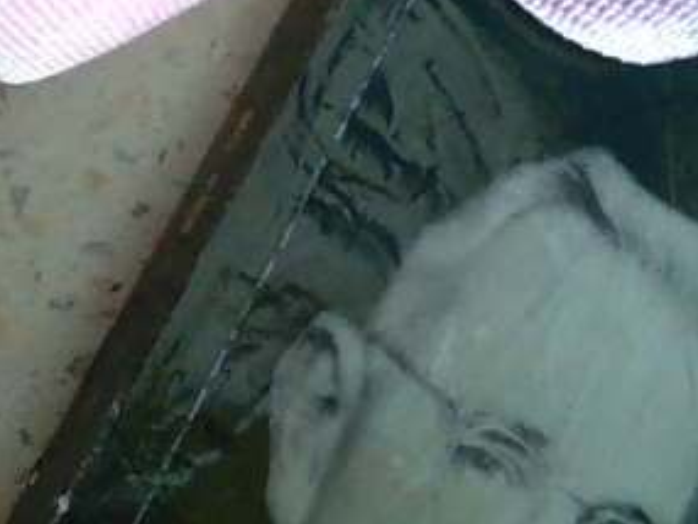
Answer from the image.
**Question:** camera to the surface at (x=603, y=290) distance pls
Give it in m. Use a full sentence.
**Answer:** The estimated depth of the surface at (x=603, y=290) from the camera is 0.112 m.

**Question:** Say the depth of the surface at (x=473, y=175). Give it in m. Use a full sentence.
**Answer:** In this image, the depth of the surface at (x=473, y=175) is roughly 0.105 m.

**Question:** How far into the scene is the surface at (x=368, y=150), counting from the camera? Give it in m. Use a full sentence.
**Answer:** The photo places the surface at (x=368, y=150) at a depth of 0.099 m.

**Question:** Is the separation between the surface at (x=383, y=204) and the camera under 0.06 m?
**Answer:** no

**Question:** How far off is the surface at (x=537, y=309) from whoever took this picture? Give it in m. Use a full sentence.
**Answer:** The surface at (x=537, y=309) lies at roughly 0.108 m from the camera.

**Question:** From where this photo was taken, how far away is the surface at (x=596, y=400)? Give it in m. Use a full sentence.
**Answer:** The surface at (x=596, y=400) has a depth from the camera of 0.112 m.

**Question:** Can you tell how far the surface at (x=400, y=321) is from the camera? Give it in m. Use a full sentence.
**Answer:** The distance between the lens and the surface at (x=400, y=321) is 0.101 m.

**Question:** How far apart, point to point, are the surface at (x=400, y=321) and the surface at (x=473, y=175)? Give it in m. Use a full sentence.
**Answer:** In the real scene, the surface at (x=400, y=321) and the surface at (x=473, y=175) are separated by 0.018 m, point to point.

